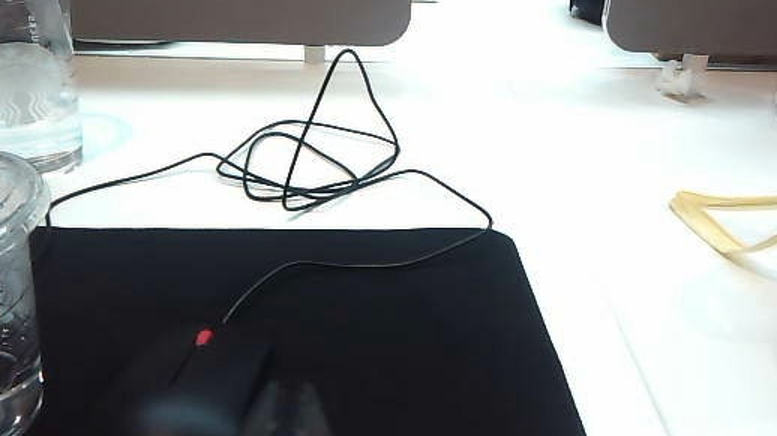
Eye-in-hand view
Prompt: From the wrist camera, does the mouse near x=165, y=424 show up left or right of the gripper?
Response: Left, judging by the image.

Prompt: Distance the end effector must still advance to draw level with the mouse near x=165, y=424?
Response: 10 centimetres forward.

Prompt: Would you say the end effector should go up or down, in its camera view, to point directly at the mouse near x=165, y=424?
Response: Move down in the image.

